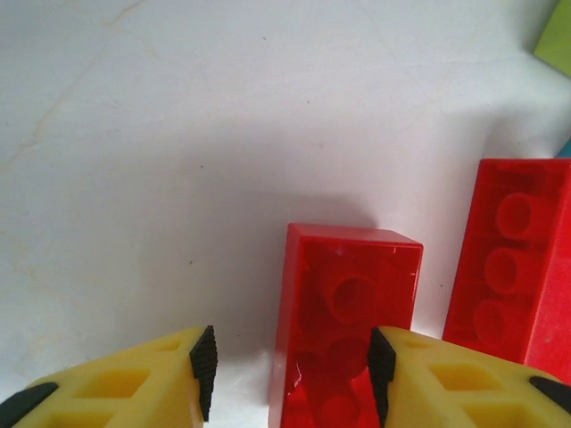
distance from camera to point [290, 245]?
9.6 centimeters

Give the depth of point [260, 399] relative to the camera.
11.2 centimeters

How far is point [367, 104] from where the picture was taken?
10.3 centimeters

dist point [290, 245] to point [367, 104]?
4.7 centimeters

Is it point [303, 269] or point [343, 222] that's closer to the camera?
point [303, 269]

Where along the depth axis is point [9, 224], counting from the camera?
9.3 centimeters

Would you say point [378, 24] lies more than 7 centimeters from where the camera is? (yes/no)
yes

